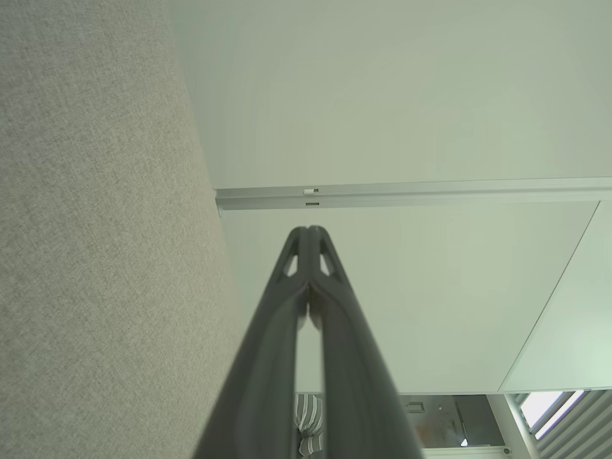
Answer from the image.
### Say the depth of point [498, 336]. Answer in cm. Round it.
103

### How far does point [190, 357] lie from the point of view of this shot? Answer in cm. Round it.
31

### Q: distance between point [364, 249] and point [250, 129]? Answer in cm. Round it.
44

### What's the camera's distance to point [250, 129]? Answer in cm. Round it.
68

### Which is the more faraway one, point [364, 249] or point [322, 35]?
point [364, 249]

